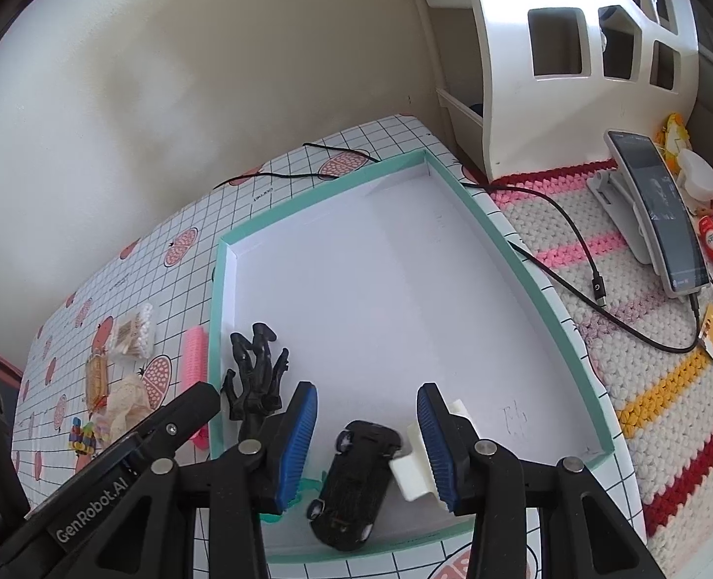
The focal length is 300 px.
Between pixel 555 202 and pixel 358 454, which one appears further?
pixel 555 202

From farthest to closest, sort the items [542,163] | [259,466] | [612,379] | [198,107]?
[198,107] > [542,163] > [612,379] > [259,466]

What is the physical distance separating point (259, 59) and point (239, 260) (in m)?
0.35

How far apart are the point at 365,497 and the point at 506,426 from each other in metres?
0.09

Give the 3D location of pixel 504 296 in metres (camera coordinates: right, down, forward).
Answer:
(0.103, 0.004, 0.194)

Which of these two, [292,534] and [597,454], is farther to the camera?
[292,534]

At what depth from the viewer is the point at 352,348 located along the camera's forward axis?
21.0 centimetres

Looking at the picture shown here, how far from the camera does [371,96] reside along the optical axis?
454mm

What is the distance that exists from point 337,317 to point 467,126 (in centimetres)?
36.1

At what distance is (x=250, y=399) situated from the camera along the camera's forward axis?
0.18m

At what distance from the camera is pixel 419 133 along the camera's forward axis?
1.196 feet

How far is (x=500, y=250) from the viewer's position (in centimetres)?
19.9

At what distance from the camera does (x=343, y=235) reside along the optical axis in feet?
0.91

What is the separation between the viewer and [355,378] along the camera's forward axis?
0.645 ft

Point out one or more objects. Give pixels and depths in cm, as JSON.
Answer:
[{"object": "black toy car", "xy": [354, 485], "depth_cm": 13.4}]

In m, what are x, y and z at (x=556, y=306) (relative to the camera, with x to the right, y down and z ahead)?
(0.143, 0.010, 0.183)

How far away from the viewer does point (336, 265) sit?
0.850ft

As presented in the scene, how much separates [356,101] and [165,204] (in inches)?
16.89
